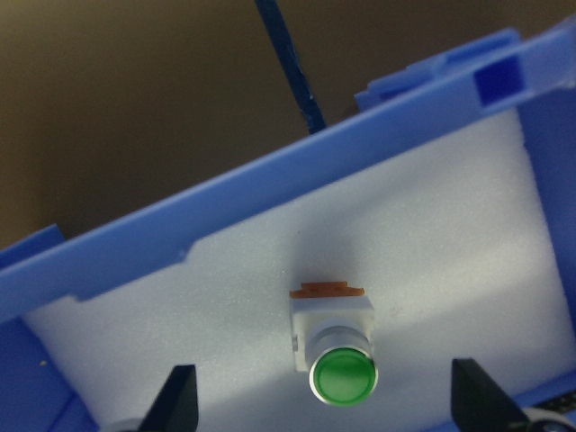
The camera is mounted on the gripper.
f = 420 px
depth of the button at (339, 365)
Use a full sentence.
The button at (339, 365) lies at roughly 17.4 cm from the camera.
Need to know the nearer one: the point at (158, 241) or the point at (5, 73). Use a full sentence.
The nearer to the camera, of the point at (158, 241) and the point at (5, 73), is the point at (158, 241).
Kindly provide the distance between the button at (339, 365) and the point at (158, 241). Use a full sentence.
The point at (158, 241) lies at a distance from the button at (339, 365) of about 10.8 cm.
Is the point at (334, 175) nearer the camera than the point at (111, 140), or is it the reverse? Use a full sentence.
Between the point at (334, 175) and the point at (111, 140), the lens is nearest to the point at (334, 175).
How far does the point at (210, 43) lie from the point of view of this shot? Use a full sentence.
The distance from the camera to the point at (210, 43) is 21.4 cm.
